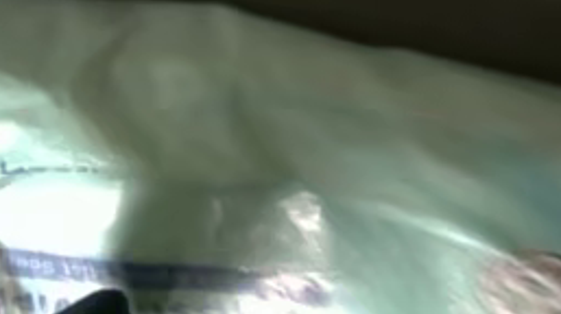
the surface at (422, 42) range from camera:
92 millimeters.
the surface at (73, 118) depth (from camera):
96 millimeters.
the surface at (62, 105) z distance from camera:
96 millimeters.
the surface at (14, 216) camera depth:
106 millimeters.
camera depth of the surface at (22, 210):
105 millimeters.
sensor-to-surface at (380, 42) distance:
95 millimeters.
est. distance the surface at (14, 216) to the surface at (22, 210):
2 millimeters.
